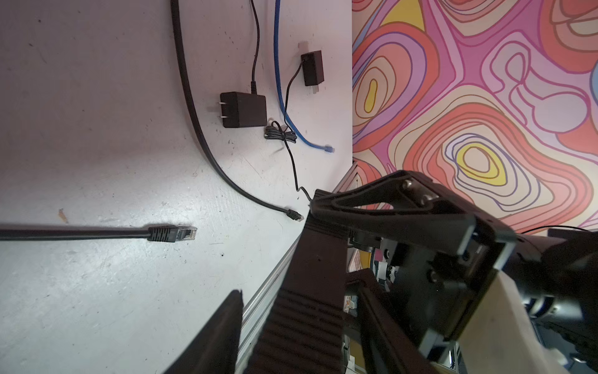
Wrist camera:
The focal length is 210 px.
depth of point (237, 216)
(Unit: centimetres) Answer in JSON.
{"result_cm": 27.4}

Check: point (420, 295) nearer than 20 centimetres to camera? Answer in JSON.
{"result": true}

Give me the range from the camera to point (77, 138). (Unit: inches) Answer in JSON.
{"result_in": 5.4}

